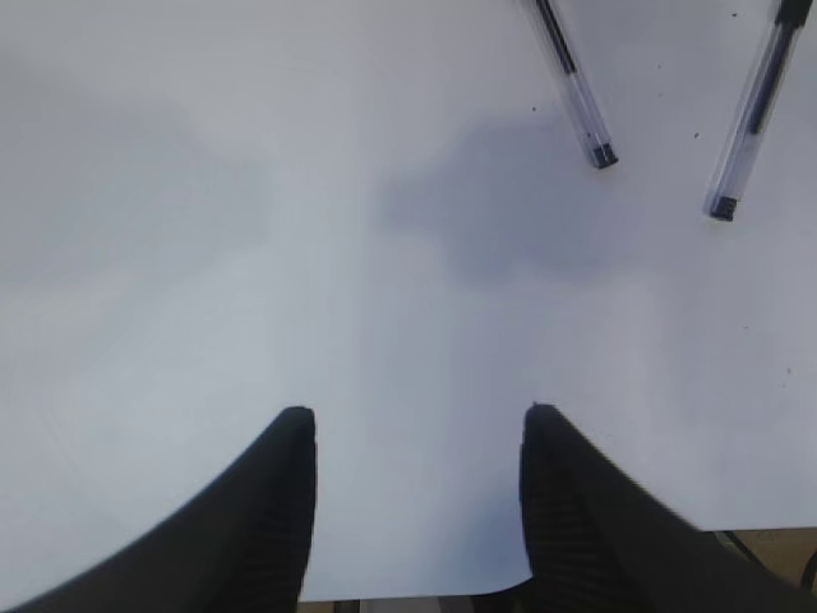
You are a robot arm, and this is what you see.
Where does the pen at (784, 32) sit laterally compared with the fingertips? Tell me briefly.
Probably 0.151 m to the right.
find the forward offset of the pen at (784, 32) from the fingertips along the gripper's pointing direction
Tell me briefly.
0.180 m ahead.
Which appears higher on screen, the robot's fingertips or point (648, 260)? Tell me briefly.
Point (648, 260) is higher in the image.
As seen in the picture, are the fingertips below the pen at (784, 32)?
Yes.
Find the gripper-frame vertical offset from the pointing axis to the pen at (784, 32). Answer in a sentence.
Go 0.077 m up.
